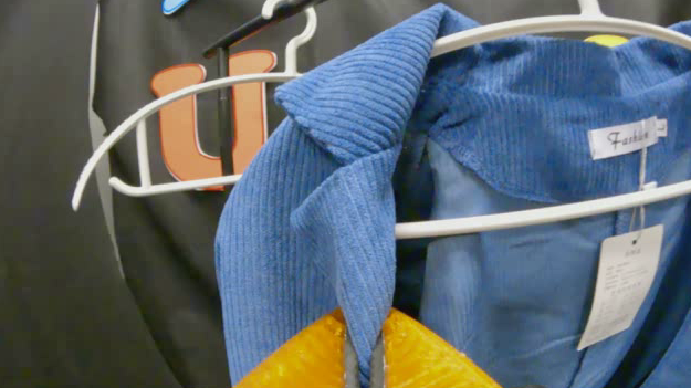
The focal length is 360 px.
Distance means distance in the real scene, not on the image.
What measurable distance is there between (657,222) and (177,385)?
108.2 centimetres

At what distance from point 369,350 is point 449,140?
10.6 centimetres

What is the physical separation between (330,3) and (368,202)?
605mm

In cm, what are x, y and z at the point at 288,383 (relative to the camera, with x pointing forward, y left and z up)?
(8.5, 1.7, -6.1)

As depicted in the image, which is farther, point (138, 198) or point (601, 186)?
point (138, 198)

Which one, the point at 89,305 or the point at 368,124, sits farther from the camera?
the point at 89,305

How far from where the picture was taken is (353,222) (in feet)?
0.38

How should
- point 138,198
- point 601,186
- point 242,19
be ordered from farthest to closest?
1. point 138,198
2. point 242,19
3. point 601,186

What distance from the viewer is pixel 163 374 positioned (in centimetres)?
74.4

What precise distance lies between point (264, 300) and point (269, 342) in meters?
0.02

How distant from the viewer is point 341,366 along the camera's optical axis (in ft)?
0.31

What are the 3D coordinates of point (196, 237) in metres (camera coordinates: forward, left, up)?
(0.692, 0.312, -0.109)

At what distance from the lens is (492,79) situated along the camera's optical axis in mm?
143

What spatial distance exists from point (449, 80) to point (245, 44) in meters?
0.59

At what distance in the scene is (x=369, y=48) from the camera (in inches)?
4.95

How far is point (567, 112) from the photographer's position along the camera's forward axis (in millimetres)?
136

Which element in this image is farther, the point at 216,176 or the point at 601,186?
the point at 216,176

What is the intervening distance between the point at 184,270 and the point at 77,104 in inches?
18.95

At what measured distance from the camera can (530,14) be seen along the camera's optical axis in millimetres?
473

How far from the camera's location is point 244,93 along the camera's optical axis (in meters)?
0.61

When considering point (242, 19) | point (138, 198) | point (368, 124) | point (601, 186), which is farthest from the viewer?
point (138, 198)

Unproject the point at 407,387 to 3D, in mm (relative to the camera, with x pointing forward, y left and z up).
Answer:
(82, -16, -61)

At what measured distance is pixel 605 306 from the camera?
146mm
